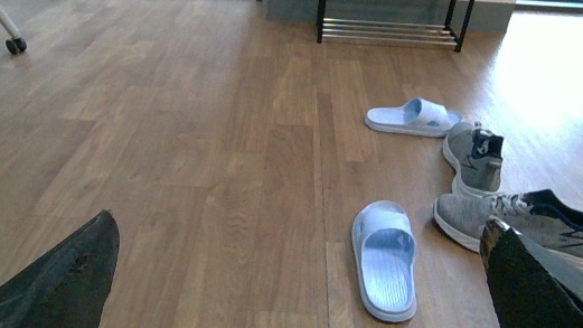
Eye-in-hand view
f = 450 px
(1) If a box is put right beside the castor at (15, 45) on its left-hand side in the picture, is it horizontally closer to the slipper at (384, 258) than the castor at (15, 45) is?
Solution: no
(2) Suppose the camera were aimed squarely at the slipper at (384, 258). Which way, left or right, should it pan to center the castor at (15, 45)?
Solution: left
